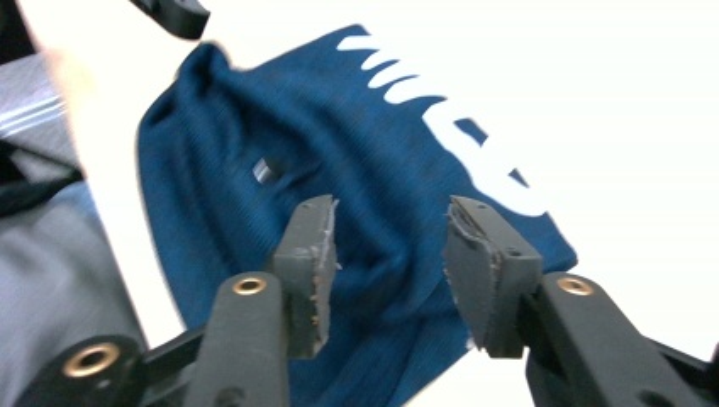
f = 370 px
<question>Give a pixel on any wrinkled garment, and its distance along the optical axis in centimeters.</question>
<answer><339, 144>, 19.4 cm</answer>
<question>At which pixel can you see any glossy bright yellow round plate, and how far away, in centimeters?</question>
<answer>I don't see any glossy bright yellow round plate in this image.</answer>
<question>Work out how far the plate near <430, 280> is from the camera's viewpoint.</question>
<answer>I don't see the plate anywhere in the frame.</answer>
